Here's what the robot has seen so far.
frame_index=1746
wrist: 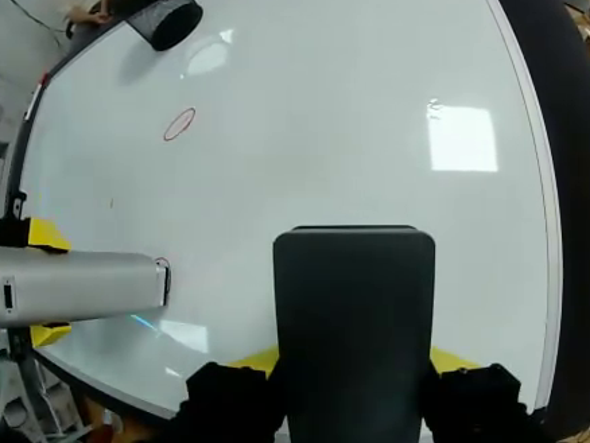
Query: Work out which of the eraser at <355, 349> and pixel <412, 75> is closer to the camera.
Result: Should be the eraser at <355, 349>.
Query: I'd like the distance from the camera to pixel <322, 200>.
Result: 22 cm, roughly.
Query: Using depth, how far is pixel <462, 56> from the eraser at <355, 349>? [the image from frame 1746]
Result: ~27 cm
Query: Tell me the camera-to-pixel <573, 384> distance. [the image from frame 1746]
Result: 14 cm or so.
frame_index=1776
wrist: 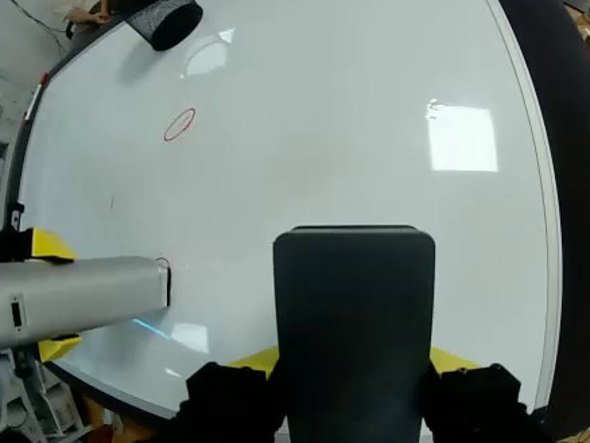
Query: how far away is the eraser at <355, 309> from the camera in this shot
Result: 8 cm or so.
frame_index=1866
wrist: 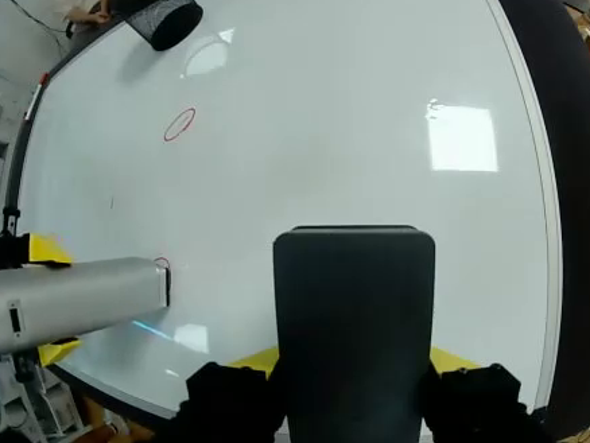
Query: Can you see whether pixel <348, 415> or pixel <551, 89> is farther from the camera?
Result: Looks like pixel <551, 89>.
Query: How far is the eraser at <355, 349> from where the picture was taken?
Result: Somewhere near 8 cm.
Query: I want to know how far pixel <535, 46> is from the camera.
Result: Maybe 18 cm.
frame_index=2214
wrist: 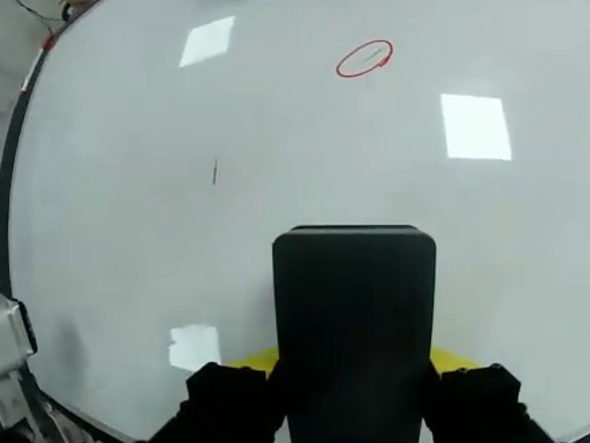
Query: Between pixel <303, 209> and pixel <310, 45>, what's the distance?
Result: 11 cm or so.
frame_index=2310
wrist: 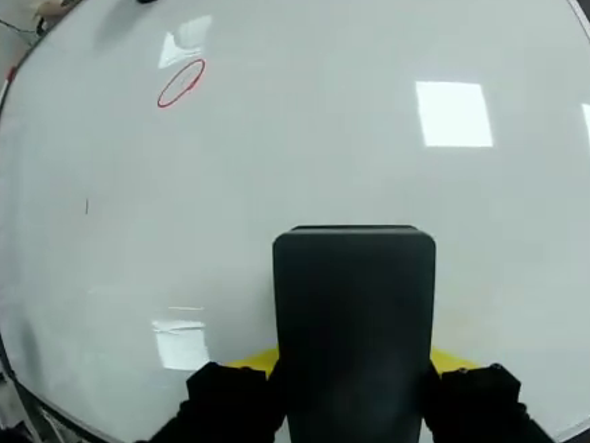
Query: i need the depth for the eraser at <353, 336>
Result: I'd say 8 cm.
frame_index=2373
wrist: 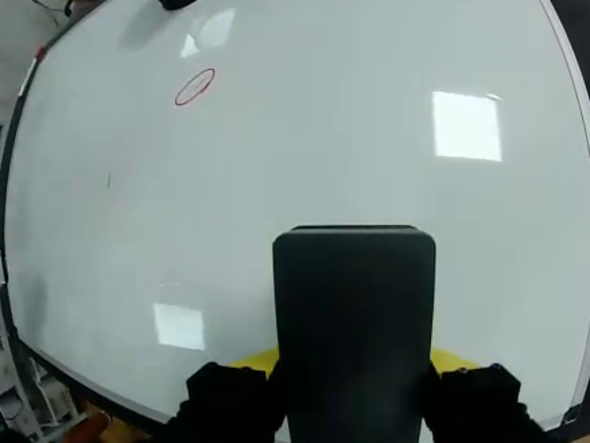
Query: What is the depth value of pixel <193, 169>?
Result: Approximately 21 cm.
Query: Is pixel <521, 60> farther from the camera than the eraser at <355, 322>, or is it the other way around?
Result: My answer is pixel <521, 60>.
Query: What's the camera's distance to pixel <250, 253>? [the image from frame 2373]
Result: Approximately 20 cm.
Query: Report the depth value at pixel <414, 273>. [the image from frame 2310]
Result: It's roughly 8 cm from the lens.
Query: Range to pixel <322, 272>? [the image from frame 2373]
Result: Its depth is about 8 cm.
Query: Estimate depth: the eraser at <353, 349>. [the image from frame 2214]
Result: Approximately 8 cm.
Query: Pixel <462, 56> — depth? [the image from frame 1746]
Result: Its depth is about 20 cm.
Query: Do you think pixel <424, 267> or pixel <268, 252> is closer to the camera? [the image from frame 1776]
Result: Pretty sure it's pixel <424, 267>.
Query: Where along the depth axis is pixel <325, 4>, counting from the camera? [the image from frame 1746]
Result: It's 24 cm away.
